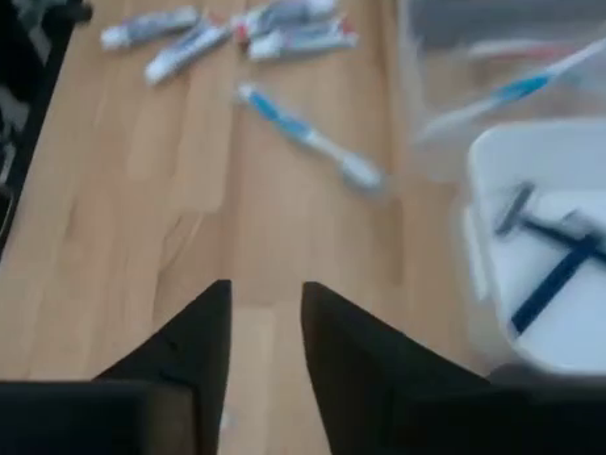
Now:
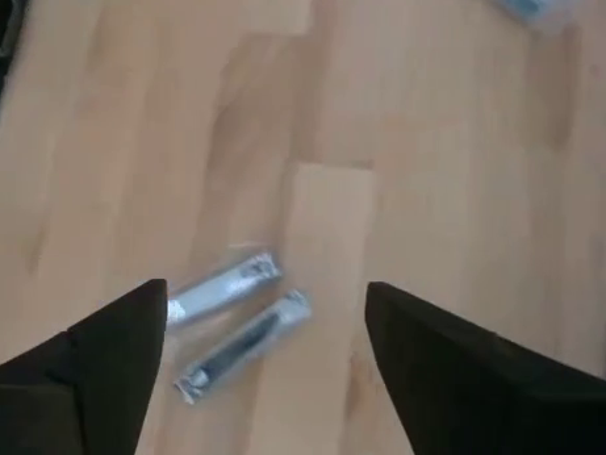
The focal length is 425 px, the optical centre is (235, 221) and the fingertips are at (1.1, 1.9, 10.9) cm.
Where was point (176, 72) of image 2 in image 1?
[129, 242]
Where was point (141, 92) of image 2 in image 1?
[103, 257]
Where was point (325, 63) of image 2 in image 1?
[234, 231]
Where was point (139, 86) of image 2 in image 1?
[102, 252]
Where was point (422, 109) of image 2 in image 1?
[303, 261]
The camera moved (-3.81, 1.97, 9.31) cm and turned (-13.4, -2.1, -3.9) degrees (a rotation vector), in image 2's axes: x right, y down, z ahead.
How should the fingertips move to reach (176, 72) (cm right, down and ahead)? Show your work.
In image 1: (129, 242)
Lens distortion: small
Without the rotation = (129, 242) rotated by (13.4, 2.1, 3.9) degrees = (146, 135)
Shift in y = 135 − 72 = 63 px
Pixels from centre = 135 − 221 = -86 px
Depth = (focal length × move down − pixels from centre × move ahead) ÷ shift = (425 × 1.97 − (-86) × 9.31) ÷ 63 = (837.25 − (-800.66)) ÷ 63 = 1637.91 ÷ 63 = 26.0 cm
Right of the camera = (x − centre x) × depth ÷ focal length = (176 − 235) × 26.0 ÷ 425 = -3.6 cm
Down from the camera = (y − centre y) × depth ÷ focal length = (72 − 221) × 26.0 ÷ 425 = -9.1 cm
Offset = (right, down, depth) − fingertips = (-3.6, -9.1, 26.0) − (1.1, 1.9, 10.9) = (-4.7, -11.0, 15.1) cm
Between the fingers? no
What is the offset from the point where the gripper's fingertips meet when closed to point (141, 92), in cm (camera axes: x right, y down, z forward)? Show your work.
In image 1: (103, 257)
Lens distortion: small
Without the rotation = (103, 257) rotated by (13.4, 2.1, 3.9) degrees = (120, 149)
Shift in y = 149 − 92 = 57 px
Pixels from centre = 149 − 221 = -72 px
Depth = (focal length × move down − pixels from centre × move ahead) ÷ shift = (425 × 1.97 − (-72) × 9.31) ÷ 57 = (837.25 − (-670.32)) ÷ 57 = 1507.57 ÷ 57 = 26.4 cm
Right of the camera = (x − centre x) × depth ÷ focal length = (141 − 235) × 26.4 ÷ 425 = -5.8 cm
Down from the camera = (y − centre y) × depth ÷ focal length = (92 − 221) × 26.4 ÷ 425 = -8.0 cm
Offset = (right, down, depth) − fingertips = (-5.8, -8.0, 26.4) − (1.1, 1.9, 10.9) = (-6.9, -9.9, 15.5) cm
Between the fingers? no
